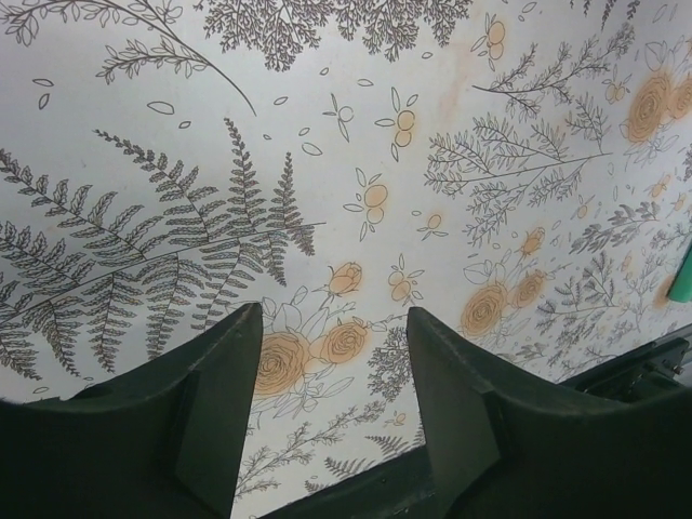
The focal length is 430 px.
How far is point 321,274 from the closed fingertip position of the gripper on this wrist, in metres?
0.058

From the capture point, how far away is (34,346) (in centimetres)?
15.7

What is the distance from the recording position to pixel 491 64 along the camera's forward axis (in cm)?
20.3

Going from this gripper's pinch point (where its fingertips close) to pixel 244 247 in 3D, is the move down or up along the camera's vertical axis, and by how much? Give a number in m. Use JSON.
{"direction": "up", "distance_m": 0.025}

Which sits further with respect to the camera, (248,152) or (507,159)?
(507,159)

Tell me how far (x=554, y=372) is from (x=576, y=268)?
105 mm

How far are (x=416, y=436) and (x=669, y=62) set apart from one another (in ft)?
0.981

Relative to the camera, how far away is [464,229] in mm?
241

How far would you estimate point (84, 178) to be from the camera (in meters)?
0.143

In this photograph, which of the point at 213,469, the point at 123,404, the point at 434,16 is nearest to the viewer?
the point at 123,404

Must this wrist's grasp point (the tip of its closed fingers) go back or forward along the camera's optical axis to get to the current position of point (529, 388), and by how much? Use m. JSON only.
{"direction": "back", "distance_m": 0.072}

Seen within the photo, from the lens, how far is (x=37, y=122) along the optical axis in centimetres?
13.1

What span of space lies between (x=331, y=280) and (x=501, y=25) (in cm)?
14.5

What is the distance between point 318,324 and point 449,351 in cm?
12.5

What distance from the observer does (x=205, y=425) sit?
87 mm

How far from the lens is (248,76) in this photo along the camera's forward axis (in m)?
0.154

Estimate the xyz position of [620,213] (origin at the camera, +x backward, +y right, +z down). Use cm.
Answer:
(-31.3, 21.1, -3.7)

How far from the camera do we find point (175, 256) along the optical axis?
0.553 feet

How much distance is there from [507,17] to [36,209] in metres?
0.212

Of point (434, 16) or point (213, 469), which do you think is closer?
point (213, 469)

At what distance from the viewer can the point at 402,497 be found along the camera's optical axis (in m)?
0.332

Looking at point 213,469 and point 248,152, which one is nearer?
point 213,469

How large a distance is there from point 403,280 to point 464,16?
0.425 feet

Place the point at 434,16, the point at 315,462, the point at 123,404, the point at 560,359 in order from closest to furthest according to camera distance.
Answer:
the point at 123,404
the point at 434,16
the point at 315,462
the point at 560,359

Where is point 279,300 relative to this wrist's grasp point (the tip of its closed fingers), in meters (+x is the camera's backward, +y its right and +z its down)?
(-0.051, -0.026, -0.001)

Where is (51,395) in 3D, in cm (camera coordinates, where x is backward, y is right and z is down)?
(-16.7, -11.4, 5.3)

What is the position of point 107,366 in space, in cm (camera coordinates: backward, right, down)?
(-17.3, -9.5, 4.2)
